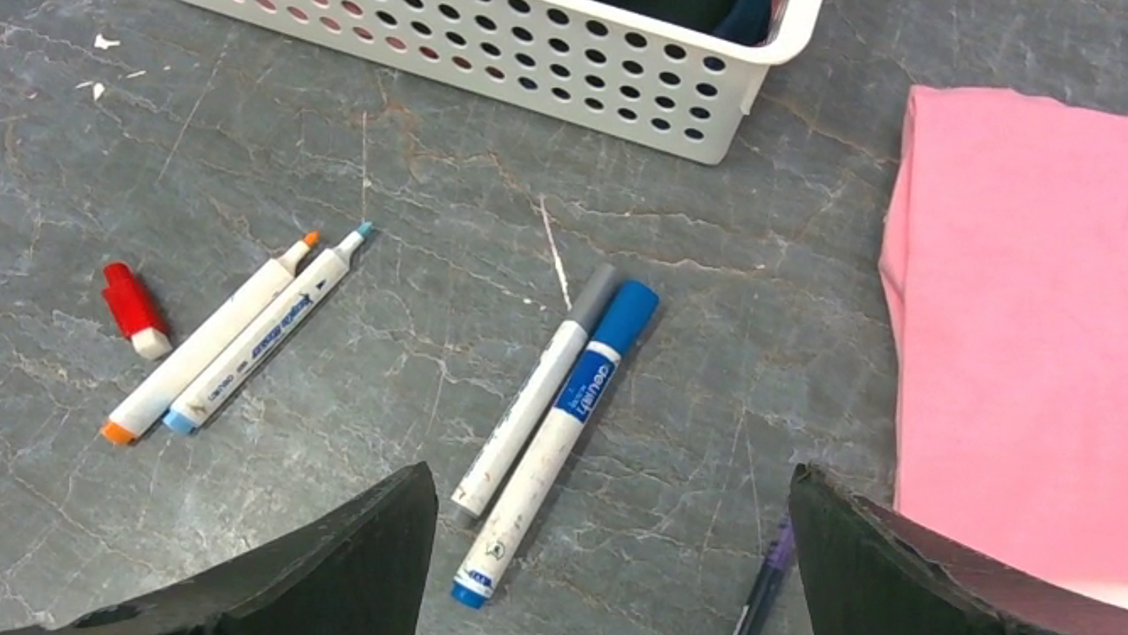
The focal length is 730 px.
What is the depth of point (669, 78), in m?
0.280
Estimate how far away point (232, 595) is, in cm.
8.1
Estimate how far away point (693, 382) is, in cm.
30.6
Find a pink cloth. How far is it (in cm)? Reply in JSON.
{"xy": [1113, 247], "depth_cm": 29.9}
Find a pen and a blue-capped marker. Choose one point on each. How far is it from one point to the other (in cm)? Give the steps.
Pen: pixel (142, 407), depth ≈ 27.6 cm
Blue-capped marker: pixel (635, 301), depth ≈ 29.8 cm
Gap across the image ≈ 19.4 cm
Depth gap = 29.8 - 27.6 = 2.2 cm
Straight-line distance = sqrt(gap across the image^2 + depth gap^2) = sqrt(19.4^2 + 2.2^2) = 19.5 cm
